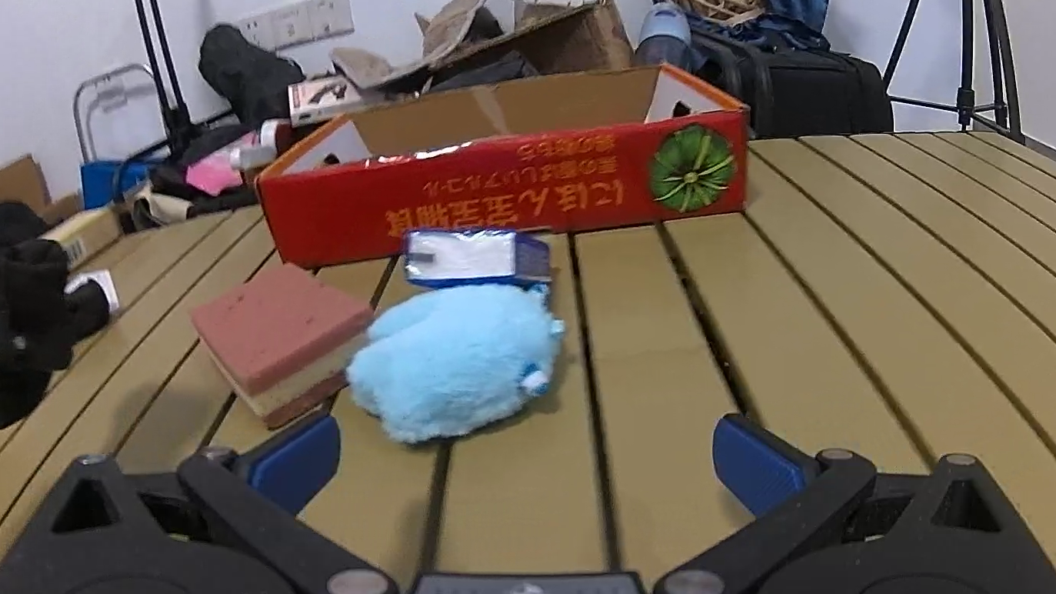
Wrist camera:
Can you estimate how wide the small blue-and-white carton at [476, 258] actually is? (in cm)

2.4 cm

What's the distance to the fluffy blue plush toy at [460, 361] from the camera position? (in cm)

20.8 cm

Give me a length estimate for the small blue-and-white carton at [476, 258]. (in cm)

7.1 cm

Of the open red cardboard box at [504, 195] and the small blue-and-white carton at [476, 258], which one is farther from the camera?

the open red cardboard box

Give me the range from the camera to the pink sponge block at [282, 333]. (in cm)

24.5 cm

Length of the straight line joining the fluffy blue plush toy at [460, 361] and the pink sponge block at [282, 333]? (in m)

0.095 m

